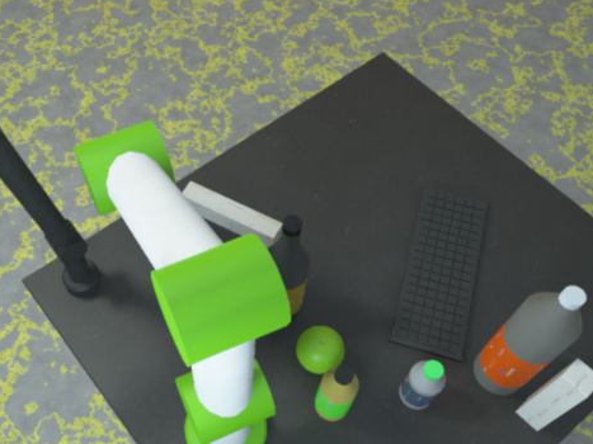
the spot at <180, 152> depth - 2.42 m
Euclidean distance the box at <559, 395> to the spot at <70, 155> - 1.85 m
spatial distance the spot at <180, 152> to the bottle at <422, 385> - 1.53 m
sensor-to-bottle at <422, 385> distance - 1.12 m
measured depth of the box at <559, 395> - 1.08 m
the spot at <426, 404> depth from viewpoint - 1.17 m
